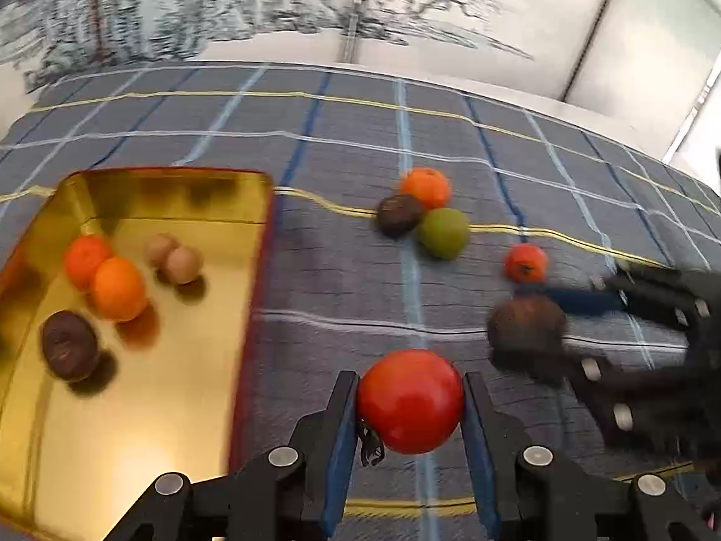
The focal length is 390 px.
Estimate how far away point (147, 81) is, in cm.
40.7
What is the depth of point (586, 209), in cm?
40.3
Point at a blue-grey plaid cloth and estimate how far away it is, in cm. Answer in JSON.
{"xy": [352, 141], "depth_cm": 37.9}
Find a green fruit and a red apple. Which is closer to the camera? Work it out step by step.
Green fruit: pixel (444, 233), depth ≈ 27.2 cm
Red apple: pixel (411, 401), depth ≈ 9.7 cm
Depths: 9.7 < 27.2
Answer: red apple
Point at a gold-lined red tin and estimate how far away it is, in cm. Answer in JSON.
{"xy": [100, 461], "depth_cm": 14.0}
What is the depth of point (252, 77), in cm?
45.0
